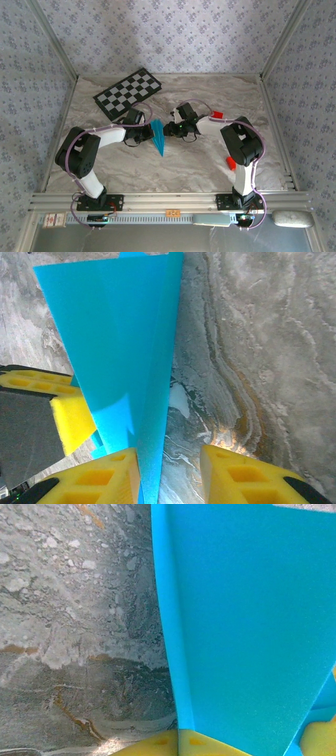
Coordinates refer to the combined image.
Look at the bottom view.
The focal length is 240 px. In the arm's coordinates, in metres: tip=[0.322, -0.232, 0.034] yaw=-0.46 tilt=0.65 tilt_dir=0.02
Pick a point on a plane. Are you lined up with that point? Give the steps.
Plane: pixel (263, 627)
Going straight down, the gripper lands at: (153, 725)
Gap right in the picture ≈ 0.024 m
Gap up in the picture ≈ 0.044 m
Picture right, in the arm's axes = (cos(yaw), sin(yaw)) = (cos(-0.46), sin(-0.46)) = (0.896, -0.444)
Picture up, in the arm's axes = (-sin(yaw), cos(yaw)) = (0.444, 0.896)
Move = gap right × picture right + gap up × picture up = 0.024 × (0.896, -0.444) + 0.044 × (0.444, 0.896) = (0.041, 0.029) m
Target = tip + move = (0.322, -0.232) + (0.041, 0.029) = (0.363, -0.203) m
Distance to move = √(0.041² + 0.029²) = 0.050 m
Lined up (within 0.02 m)? 0.050 ≥ 0.02, so no
